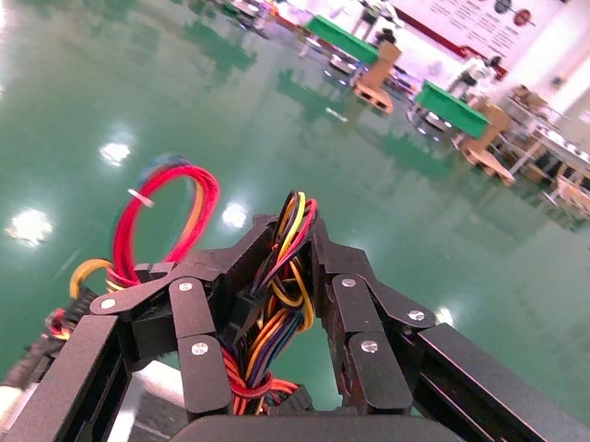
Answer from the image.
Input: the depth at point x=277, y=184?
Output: Somewhere near 2.75 m.
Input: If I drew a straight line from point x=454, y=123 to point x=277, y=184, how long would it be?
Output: I'd say 4.83 m.
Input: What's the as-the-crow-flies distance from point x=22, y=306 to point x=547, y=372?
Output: The distance is about 2.90 m.
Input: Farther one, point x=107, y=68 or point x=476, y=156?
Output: point x=476, y=156
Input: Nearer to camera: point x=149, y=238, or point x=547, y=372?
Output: Point x=149, y=238.
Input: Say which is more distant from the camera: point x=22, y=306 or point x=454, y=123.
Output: Point x=454, y=123, by depth.
